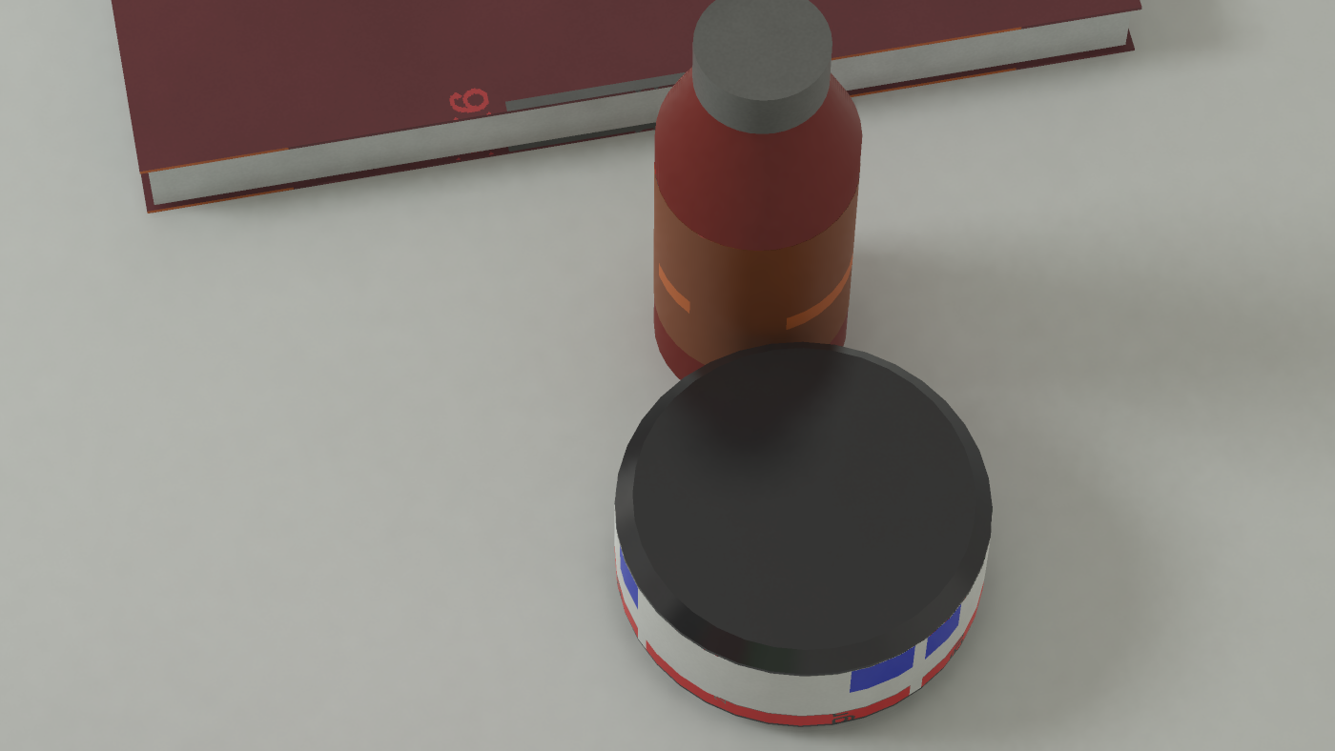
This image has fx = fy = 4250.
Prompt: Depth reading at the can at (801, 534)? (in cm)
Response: I'd say 94.7 centimeters.

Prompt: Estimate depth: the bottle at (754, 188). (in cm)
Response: Its depth is about 92.7 centimeters.

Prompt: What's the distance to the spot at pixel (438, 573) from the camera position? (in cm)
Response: 98.1 centimeters from the camera.

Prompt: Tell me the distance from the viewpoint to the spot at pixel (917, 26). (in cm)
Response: Depth: 103.6 centimeters.

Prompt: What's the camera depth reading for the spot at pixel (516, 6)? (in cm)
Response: Depth: 103.8 centimeters.

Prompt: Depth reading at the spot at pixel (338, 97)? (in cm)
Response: Approximately 102.4 centimeters.

